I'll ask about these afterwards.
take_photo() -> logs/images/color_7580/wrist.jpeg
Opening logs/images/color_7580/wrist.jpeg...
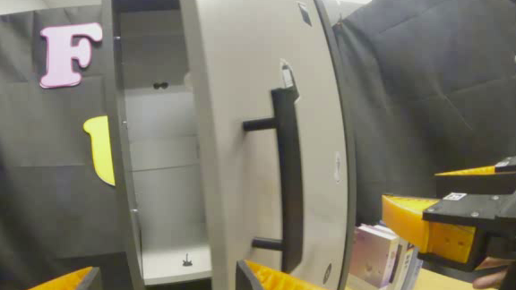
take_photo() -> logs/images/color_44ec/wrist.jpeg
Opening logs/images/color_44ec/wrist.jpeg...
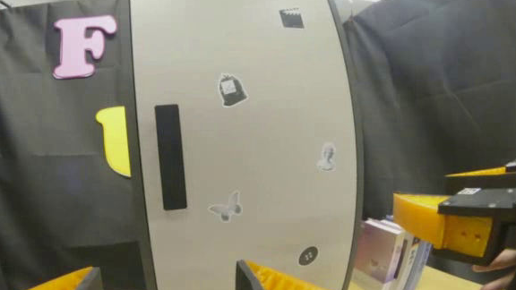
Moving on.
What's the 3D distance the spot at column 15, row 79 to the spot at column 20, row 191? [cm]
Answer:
45.0 cm
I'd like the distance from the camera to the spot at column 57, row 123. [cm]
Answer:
76.3 cm
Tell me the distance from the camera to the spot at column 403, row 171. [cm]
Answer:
116.2 cm
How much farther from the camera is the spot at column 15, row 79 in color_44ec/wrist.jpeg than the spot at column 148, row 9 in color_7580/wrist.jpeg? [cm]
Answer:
14.8 cm
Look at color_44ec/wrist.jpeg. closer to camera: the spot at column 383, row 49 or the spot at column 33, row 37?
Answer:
the spot at column 33, row 37
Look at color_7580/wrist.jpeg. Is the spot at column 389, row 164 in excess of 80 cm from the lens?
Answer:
yes
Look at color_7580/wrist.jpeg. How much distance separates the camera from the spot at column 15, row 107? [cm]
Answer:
67.5 cm
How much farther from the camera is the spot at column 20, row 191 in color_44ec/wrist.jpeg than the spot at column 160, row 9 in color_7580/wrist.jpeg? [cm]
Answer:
11.8 cm
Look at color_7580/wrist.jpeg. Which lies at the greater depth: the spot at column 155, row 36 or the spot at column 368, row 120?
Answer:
the spot at column 368, row 120
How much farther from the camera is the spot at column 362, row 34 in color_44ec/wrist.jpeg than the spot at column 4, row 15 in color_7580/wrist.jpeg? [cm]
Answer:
66.0 cm
